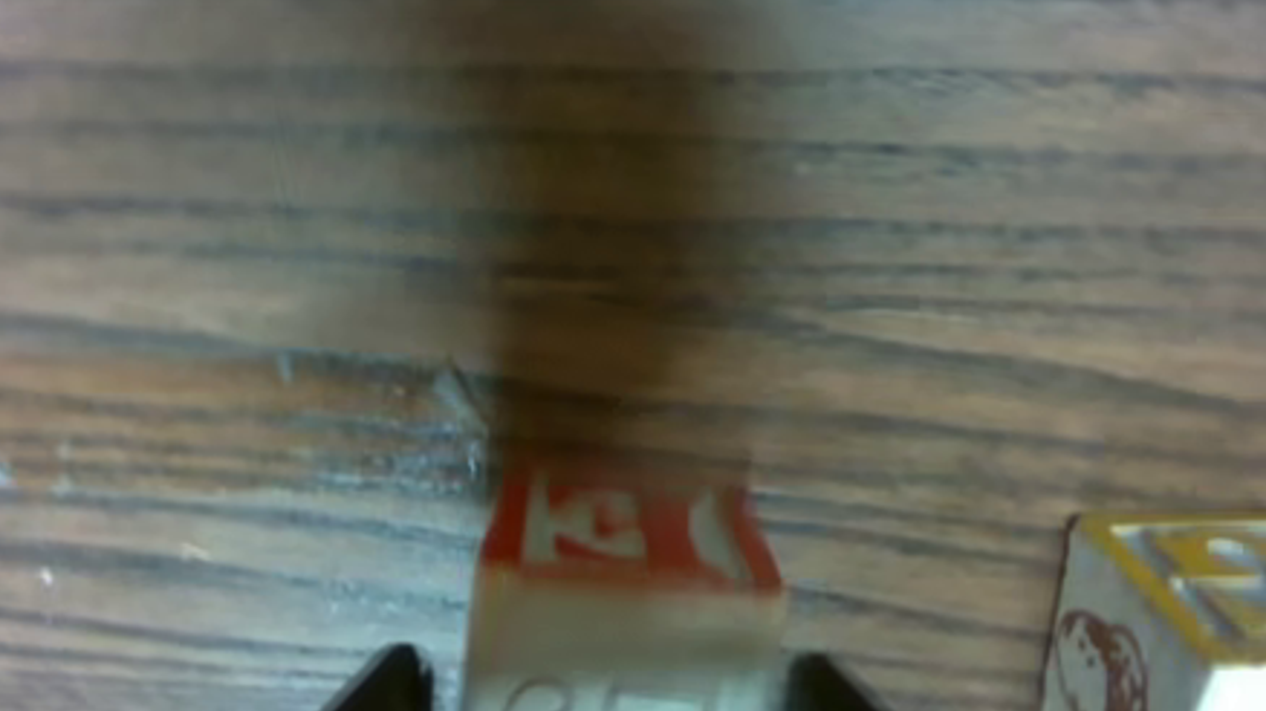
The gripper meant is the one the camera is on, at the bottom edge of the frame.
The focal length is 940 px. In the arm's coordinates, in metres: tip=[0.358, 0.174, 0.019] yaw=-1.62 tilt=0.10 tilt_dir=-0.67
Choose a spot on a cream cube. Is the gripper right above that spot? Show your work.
Cream cube: pixel (1261, 680)
Going straight down, the gripper lands at: (631, 698)
Gap right in the image ≈ 0.062 m
Gap up in the image ≈ 0.004 m
Image right, in the arm's axes = (cos(yaw), sin(yaw)) = (cos(-1.62), sin(-1.62)) = (-0.049, -0.999)
Image up, in the arm's axes = (-sin(yaw), cos(yaw)) = (0.999, -0.049)
Move = gap right × image right + gap up × image up = 0.062 × (-0.049, -0.999) + 0.004 × (0.999, -0.049) = (0.001, -0.062) m
New position = tip + move = (0.358, 0.174) + (0.001, -0.062) = (0.359, 0.112) m
Distance to move = √(0.001² + (-0.062)²) = 0.062 m
Lined up (within 0.02 m)? 0.062 ≥ 0.02, so no
